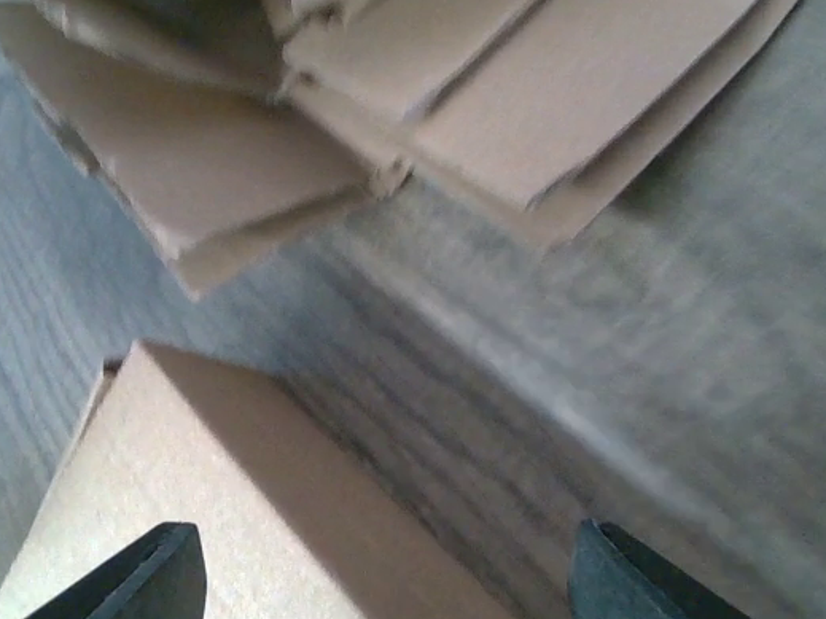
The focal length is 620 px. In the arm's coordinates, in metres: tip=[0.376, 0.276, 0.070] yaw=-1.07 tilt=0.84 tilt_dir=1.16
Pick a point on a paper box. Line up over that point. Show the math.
Paper box: pixel (237, 573)
Spot straight below the gripper: (525, 526)
Error right in the picture ≈ -0.041 m
Error up in the picture ≈ -0.007 m
Picture right, in the arm's axes = (cos(yaw), sin(yaw)) = (cos(-1.07), sin(-1.07)) = (0.480, -0.877)
Picture up, in the arm's axes = (-sin(yaw), cos(yaw)) = (0.877, 0.480)
Move = error right * picture right + error up * picture up = -0.041 * (0.480, -0.877) + (-0.007) * (0.877, 0.480) = (-0.026, 0.033) m
Target = tip + move = (0.376, 0.276) + (-0.026, 0.033) = (0.350, 0.309) m
Distance to move = sqrt((-0.026)^2 + 0.033^2) = 0.042 m
Already lined up (within 0.02 m)? 0.042 >= 0.02, so no
